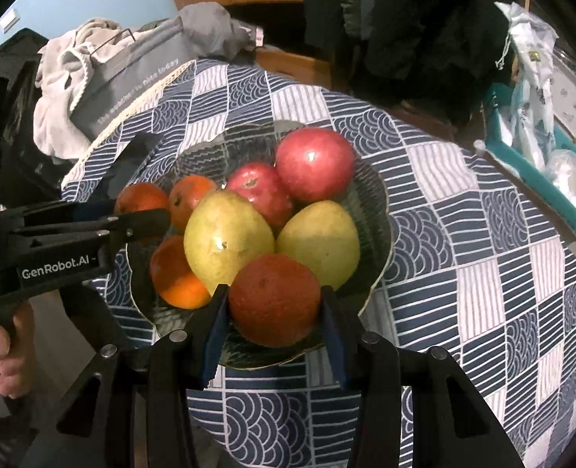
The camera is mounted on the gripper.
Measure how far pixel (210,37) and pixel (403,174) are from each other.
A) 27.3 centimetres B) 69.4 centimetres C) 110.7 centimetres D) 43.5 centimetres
B
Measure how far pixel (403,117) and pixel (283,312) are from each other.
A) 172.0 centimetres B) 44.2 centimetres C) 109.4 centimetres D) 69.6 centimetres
D
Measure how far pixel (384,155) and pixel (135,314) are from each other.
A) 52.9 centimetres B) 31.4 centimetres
B
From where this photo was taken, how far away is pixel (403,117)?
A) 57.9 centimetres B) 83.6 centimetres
A
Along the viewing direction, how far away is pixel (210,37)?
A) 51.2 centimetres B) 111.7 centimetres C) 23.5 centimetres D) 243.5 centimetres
A
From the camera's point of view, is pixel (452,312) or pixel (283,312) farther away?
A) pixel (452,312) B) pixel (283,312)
A
